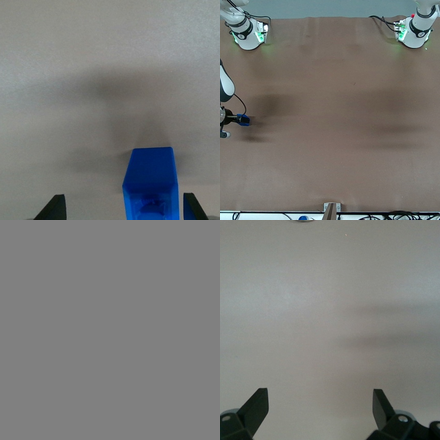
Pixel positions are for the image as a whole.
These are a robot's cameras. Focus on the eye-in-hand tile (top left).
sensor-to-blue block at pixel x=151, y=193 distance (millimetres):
154
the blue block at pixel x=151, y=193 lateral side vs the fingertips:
right
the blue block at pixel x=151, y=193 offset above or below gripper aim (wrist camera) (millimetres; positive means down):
1
